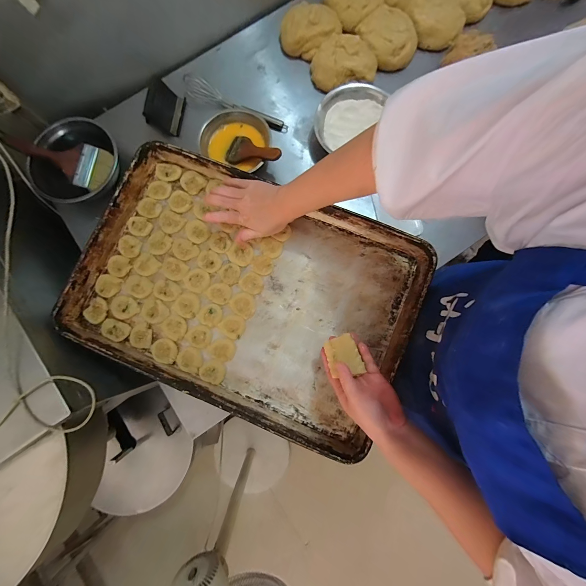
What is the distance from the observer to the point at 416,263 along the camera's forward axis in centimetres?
50.9

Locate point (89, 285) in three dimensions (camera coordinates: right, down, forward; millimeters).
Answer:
(-396, -14, 517)

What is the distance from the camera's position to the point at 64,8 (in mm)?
509

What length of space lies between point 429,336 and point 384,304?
0.10 metres

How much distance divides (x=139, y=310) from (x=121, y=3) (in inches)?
25.60

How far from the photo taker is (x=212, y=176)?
0.55 meters

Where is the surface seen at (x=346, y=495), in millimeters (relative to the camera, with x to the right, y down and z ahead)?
(358, 1359, 1783)

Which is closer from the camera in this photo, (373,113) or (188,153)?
(188,153)

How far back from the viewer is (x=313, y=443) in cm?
44.1

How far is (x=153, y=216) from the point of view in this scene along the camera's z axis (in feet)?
1.77

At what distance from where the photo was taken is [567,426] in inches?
6.99

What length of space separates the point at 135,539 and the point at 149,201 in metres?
1.40

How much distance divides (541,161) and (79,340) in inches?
25.48

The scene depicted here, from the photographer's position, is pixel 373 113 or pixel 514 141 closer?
pixel 514 141

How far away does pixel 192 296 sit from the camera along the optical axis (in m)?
0.51

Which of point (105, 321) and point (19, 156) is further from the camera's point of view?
point (19, 156)

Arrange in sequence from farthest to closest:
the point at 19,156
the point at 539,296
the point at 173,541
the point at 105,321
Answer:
the point at 173,541 → the point at 19,156 → the point at 105,321 → the point at 539,296

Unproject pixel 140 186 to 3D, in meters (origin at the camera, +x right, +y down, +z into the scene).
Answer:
(-0.309, -0.215, 0.538)

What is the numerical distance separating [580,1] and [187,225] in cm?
111.0

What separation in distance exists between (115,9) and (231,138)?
1.086ft

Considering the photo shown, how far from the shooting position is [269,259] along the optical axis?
1.711 ft

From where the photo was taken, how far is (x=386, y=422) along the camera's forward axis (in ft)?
1.16

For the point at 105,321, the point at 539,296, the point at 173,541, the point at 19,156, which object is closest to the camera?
the point at 539,296
